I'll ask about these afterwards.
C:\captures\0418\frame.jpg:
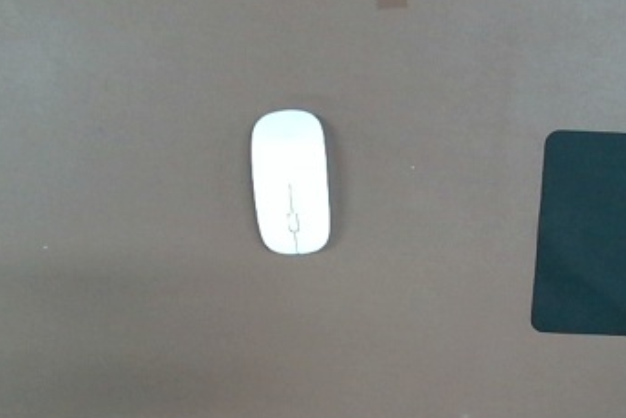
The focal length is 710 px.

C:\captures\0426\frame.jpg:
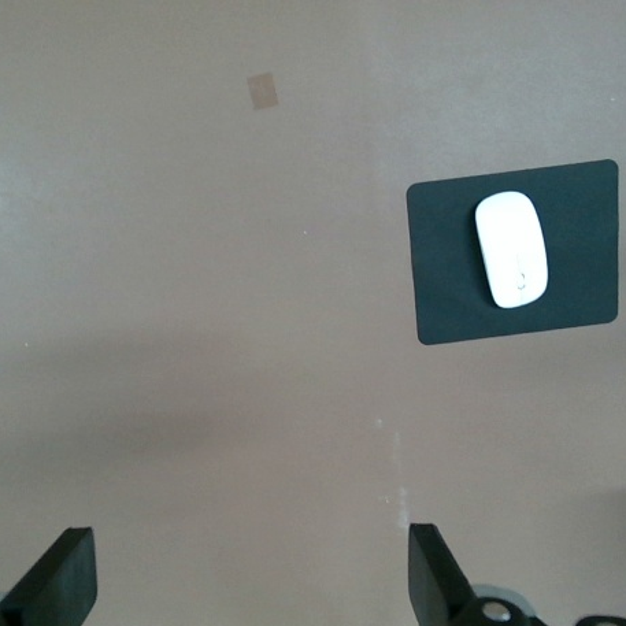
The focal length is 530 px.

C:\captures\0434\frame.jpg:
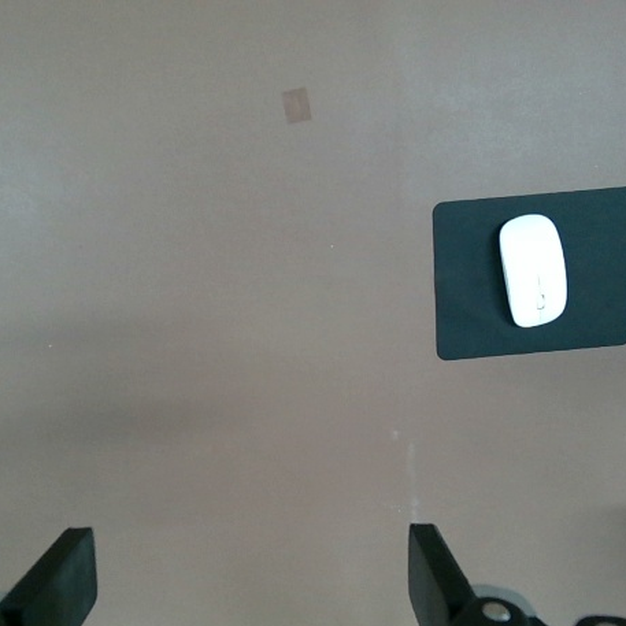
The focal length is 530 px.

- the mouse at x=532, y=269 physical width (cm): 6.2
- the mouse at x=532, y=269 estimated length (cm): 10.8
